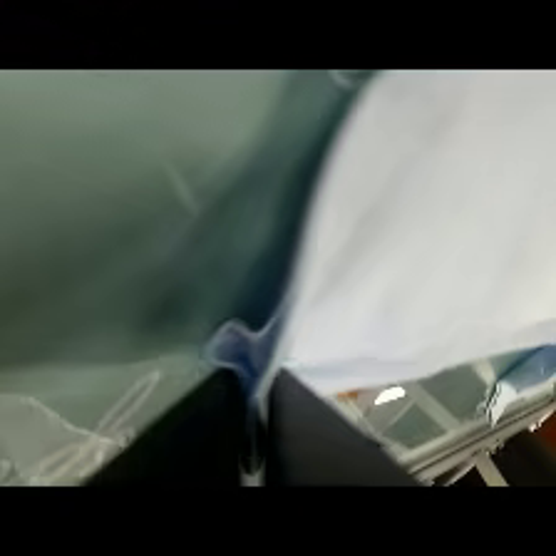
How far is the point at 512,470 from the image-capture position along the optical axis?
0.704 m

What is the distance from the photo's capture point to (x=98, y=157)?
0.104 m
